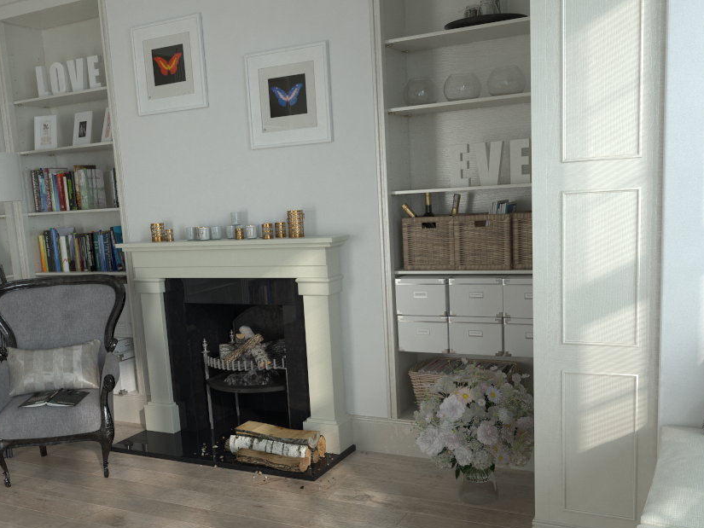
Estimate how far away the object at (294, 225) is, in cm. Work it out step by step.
Edges: (295, 210), (295, 238)
True span ≈ 14.8 cm
Apparent span = 238 - 210 = 28 px
Focal length ≈ 760 px
Distance = focal length × true span / apparent span = 760 × 14.8 / 28 = 401.7 cm
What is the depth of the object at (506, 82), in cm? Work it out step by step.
Edges: (487, 81), (525, 81)
True span ≈ 18.2 cm
Apparent span = 525 - 487 = 38 px
Distance = focal length × true span / apparent span = 760 × 18.2 / 38 = 364.0 cm
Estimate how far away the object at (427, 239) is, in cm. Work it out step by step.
Edges: (427, 216), (427, 270)
True span ≈ 27.8 cm
Apparent span = 270 - 216 = 54 px
Distance = focal length × true span / apparent span = 760 × 27.8 / 54 = 391.3 cm
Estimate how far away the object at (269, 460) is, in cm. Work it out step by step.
Edges: (235, 459), (310, 460)
True span ≈ 38.6 cm
Apparent span = √((310 - 235)² + (460 - 459)²) = 75 px
Distance = focal length × true span / apparent span = 760 × 38.6 / 75 = 391.1 cm
